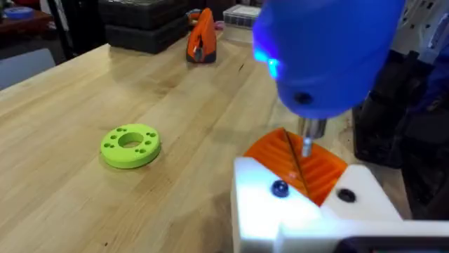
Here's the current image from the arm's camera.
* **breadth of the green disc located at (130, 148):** 8 centimetres
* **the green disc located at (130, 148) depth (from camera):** 38 centimetres
